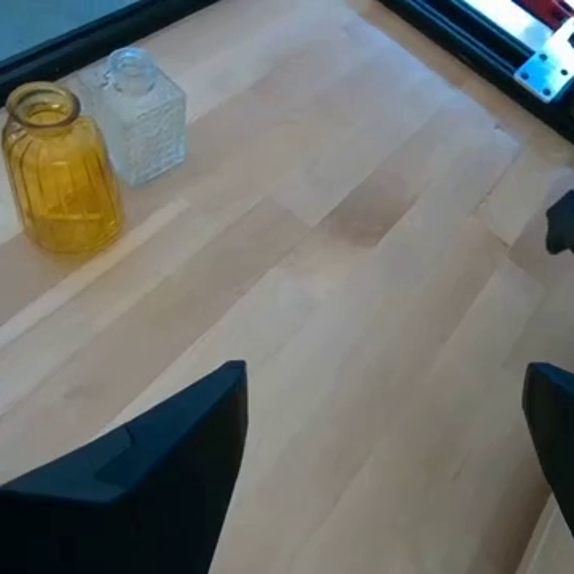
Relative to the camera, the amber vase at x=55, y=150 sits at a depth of 29 centimeters.
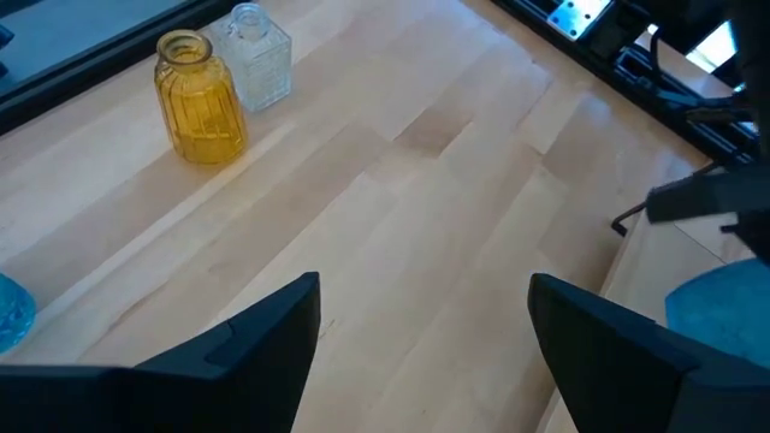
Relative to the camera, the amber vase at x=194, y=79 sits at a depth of 29 centimeters.
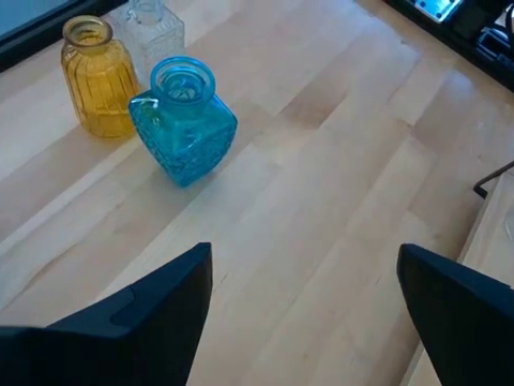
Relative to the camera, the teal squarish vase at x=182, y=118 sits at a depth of 27 centimeters.
